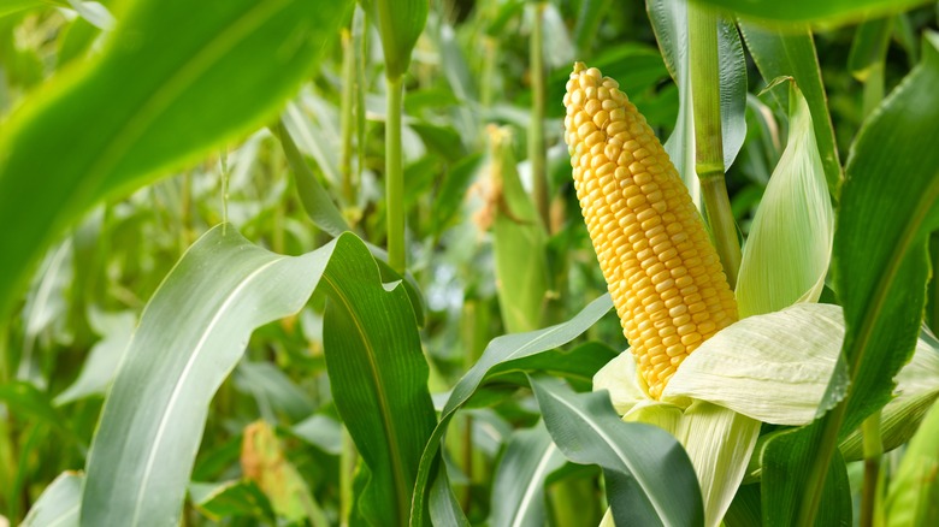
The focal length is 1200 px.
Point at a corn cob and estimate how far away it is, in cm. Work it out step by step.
Position in the image: (642, 229)
Endpoints: (582, 63), (687, 354)
Size in the image = sqrt((687 - 582)**2 + (354 - 63)**2) = 309 px
Physical size ~ 17.2 cm
Distance from the camera = focal length * physical size / size in the image = 1200 * 17.2 / 309 = 66.8 cm
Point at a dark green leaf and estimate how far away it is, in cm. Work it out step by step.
Position in the image: (807, 77)
Endpoints: (771, 29), (836, 197)
Size in the image = sqrt((836 - 771)**2 + (197 - 29)**2) = 180 px
Physical size ~ 10.6 cm
Distance from the camera = focal length * physical size / size in the image = 1200 * 10.6 / 180 = 70.7 cm
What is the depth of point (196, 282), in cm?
65.1
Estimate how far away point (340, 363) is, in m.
0.74
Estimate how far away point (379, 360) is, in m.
0.73
